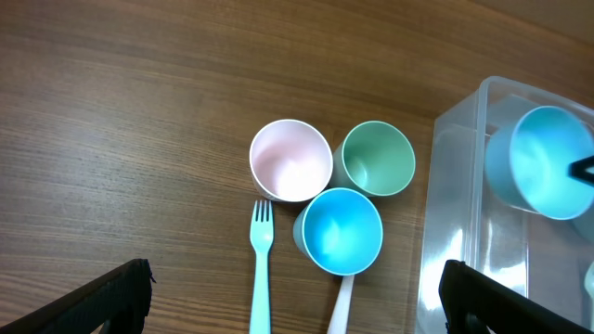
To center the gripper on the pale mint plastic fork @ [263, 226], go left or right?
left
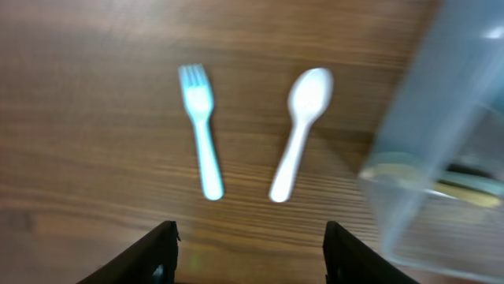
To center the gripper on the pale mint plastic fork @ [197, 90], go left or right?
left
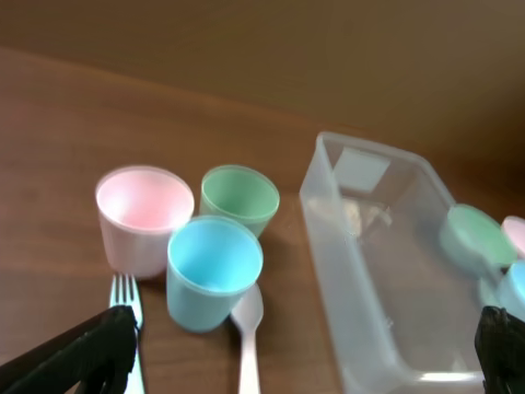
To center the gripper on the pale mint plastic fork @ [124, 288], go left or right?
left
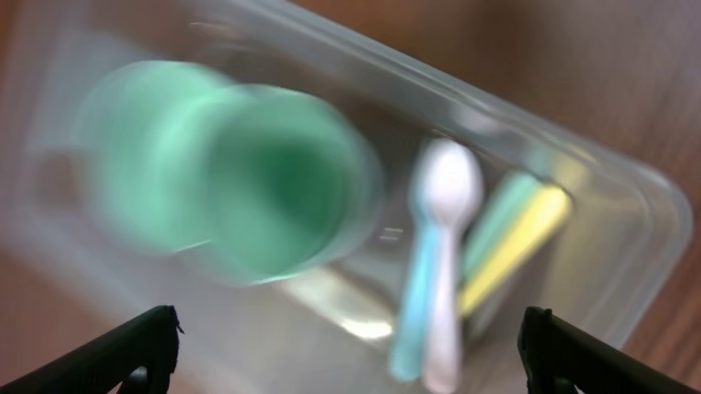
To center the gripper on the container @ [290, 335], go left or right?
left
